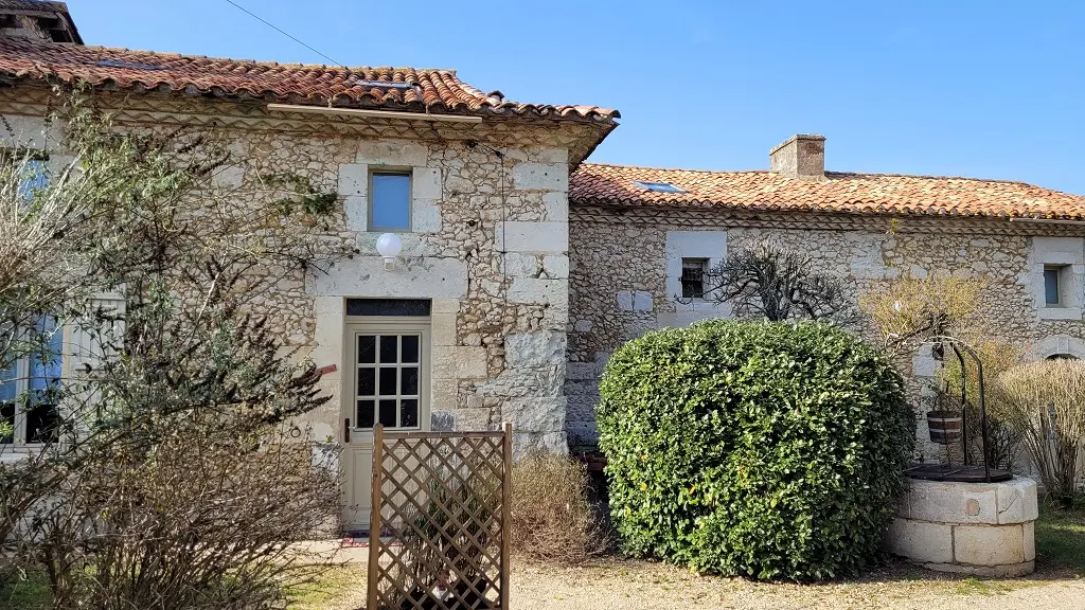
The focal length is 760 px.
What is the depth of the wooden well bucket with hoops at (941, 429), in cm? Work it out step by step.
Endpoints: (927, 427), (961, 427)
True size ~ 29.6 cm
Apparent size = 961 - 927 = 34 px
Distance from the camera = focal length * true size / apparent size = 760 * 29.6 / 34 = 661.6 cm
